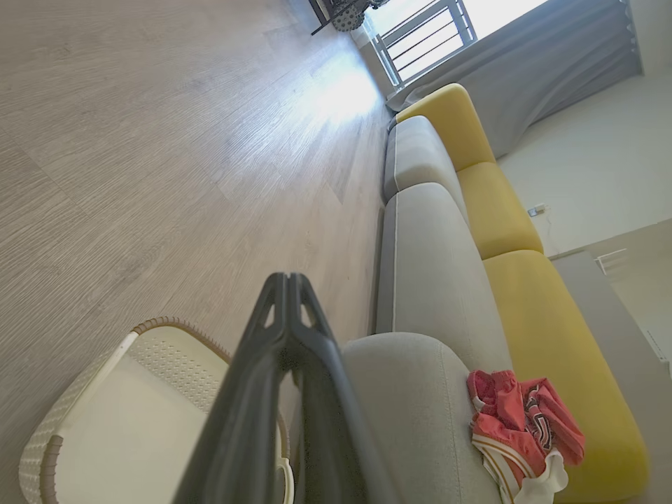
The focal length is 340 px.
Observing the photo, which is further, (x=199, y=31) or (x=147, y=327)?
(x=199, y=31)

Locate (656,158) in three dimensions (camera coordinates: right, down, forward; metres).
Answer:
(2.147, -0.628, 2.429)

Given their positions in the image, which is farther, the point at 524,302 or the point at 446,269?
the point at 524,302

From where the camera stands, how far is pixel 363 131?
7.392 feet

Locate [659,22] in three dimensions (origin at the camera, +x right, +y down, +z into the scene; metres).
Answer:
(2.789, -1.972, 3.005)

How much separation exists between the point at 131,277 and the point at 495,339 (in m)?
1.14

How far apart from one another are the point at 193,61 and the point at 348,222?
2.702 feet

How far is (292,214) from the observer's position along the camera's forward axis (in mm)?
1070

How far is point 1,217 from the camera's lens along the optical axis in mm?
389

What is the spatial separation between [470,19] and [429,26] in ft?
1.23

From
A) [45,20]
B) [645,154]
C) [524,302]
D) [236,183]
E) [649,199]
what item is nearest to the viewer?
[45,20]

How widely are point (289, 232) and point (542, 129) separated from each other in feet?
11.34

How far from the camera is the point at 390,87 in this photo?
3.58 meters

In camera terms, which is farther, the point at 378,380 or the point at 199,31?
the point at 199,31

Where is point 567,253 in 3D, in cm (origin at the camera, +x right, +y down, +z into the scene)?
(138.7, 0.8, 220.4)

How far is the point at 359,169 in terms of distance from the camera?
1862 mm

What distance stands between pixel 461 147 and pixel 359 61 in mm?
1236

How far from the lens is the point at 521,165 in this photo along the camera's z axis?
318.5 cm

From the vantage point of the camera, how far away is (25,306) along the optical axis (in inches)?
15.18

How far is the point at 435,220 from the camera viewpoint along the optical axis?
1513 mm

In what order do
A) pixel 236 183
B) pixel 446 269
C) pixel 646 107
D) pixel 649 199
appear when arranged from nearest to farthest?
pixel 236 183 → pixel 446 269 → pixel 649 199 → pixel 646 107

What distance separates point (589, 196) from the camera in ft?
8.14

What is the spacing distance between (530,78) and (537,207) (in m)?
1.51
